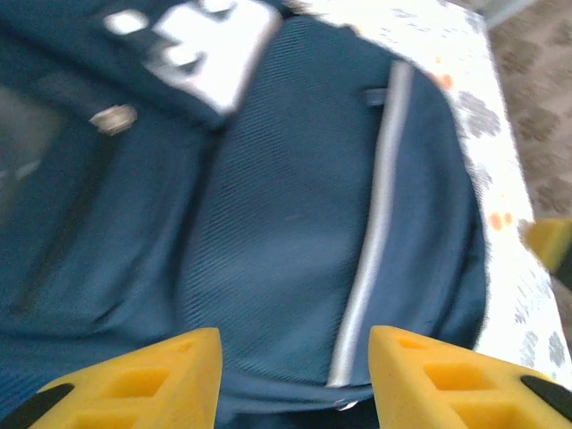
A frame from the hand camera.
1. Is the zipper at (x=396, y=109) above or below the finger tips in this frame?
above
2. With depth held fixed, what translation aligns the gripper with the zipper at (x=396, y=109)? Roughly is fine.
right: 0.07m, up: 0.03m
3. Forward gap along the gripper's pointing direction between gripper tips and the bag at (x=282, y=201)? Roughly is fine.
0.11m
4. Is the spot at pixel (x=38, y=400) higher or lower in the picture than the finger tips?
lower
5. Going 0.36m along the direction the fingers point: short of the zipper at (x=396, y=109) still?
no
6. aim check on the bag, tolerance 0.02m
yes
